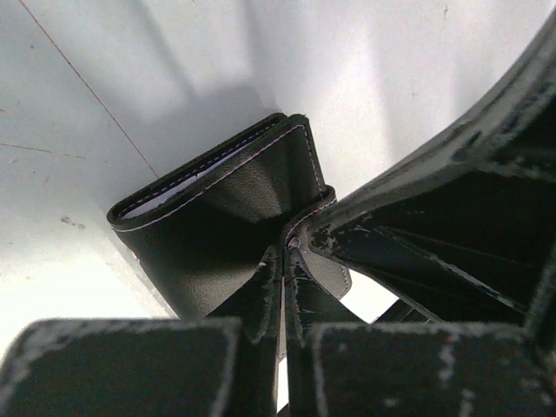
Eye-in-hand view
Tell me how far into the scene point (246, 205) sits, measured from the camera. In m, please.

approximately 0.136 meters

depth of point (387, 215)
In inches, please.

approximately 4.6 inches

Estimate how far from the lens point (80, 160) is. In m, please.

approximately 0.113 meters

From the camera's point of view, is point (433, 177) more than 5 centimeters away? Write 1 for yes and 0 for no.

1

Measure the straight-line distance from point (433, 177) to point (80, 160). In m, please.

approximately 0.101 meters

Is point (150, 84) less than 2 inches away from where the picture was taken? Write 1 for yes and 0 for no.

0

